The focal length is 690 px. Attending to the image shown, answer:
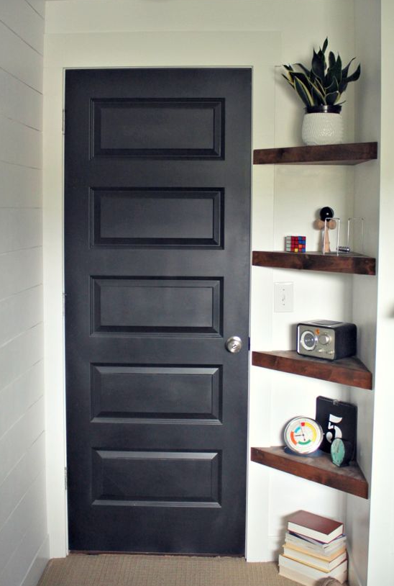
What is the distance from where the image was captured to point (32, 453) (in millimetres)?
2823

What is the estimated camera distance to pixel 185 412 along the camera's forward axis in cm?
301

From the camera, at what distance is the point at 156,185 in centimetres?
292

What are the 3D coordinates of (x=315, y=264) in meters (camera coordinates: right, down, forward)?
(0.46, -0.11, 2.71)

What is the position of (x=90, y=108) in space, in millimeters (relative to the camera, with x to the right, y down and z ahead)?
(-450, -777, 2921)

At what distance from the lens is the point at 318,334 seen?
279 centimetres

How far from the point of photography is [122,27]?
288 centimetres

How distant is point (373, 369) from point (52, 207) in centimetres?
147

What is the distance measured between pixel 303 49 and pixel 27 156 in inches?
47.7

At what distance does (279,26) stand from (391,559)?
2.15 meters

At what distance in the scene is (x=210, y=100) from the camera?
9.52ft

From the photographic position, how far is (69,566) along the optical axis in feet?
9.77

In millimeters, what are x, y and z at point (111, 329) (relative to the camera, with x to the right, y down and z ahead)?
(-371, 157, 2994)

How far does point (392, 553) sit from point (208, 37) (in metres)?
2.16

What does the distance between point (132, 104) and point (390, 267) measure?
49.9 inches

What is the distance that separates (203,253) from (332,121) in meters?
0.75

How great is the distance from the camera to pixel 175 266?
2943mm

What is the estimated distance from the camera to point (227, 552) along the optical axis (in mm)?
3049
